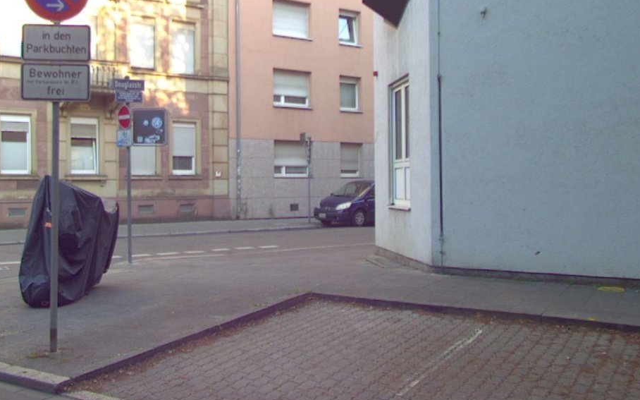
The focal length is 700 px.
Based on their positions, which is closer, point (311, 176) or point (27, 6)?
point (27, 6)

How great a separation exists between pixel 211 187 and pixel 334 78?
24.7ft

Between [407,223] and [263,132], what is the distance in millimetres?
15824

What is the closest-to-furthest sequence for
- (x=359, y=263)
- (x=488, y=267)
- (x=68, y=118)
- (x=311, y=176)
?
(x=488, y=267) → (x=359, y=263) → (x=68, y=118) → (x=311, y=176)

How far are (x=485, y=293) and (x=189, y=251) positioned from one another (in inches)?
350

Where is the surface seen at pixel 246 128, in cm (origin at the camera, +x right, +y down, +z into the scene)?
(-278, -263, 2640)

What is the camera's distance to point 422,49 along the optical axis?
10.8 meters

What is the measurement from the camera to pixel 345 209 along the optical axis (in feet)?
81.7

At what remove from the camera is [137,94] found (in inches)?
487

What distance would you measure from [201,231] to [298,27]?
10.2 m

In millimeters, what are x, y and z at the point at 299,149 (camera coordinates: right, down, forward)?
(-864, -1941, 28391)

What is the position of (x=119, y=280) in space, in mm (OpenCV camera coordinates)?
(-3045, 1200, 10424)

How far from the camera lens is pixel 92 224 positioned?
846 cm

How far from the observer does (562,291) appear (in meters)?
9.22

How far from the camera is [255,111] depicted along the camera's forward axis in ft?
87.3

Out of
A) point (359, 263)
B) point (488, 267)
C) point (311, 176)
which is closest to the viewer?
point (488, 267)

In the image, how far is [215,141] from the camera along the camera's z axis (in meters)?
25.3

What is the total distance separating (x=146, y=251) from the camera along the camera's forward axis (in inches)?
628

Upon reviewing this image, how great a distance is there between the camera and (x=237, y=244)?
18.1m

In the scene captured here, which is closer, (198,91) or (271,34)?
(198,91)

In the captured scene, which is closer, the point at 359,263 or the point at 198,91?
the point at 359,263

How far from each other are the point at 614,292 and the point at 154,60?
18323 millimetres

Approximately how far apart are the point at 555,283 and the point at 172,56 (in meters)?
17.8
